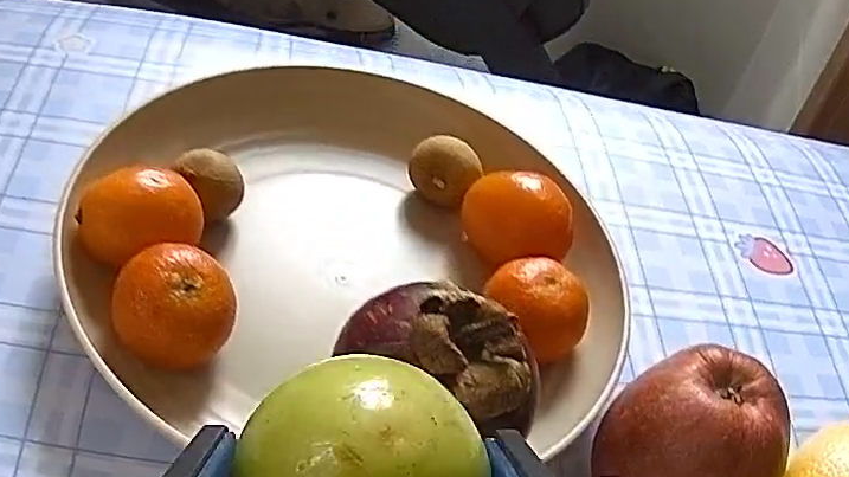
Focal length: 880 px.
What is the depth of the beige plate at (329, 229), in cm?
30.3
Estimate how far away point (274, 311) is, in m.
0.290
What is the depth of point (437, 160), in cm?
33.2
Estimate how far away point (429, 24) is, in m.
1.083
